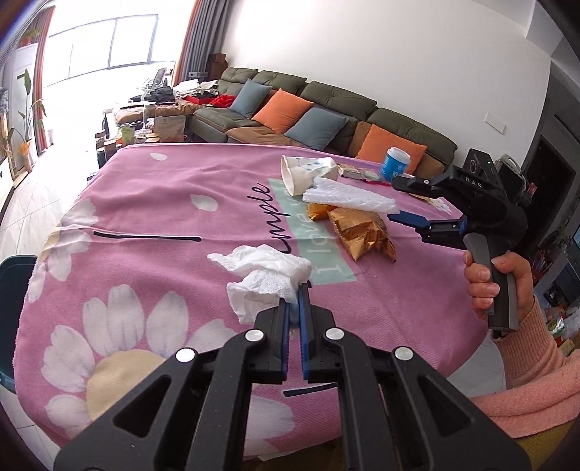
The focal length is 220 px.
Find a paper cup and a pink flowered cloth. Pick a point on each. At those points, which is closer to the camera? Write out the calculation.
Paper cup: at (306, 174), depth ~ 29.6 cm
Pink flowered cloth: at (152, 224), depth ~ 18.3 cm
Comparison: 18.3 < 29.6
Closer: pink flowered cloth
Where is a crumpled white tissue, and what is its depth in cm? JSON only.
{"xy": [266, 279], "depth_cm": 11.9}
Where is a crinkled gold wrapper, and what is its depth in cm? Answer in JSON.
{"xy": [363, 232], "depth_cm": 23.5}
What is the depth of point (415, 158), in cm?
120.6
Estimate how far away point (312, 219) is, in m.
0.27
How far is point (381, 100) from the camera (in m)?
1.48
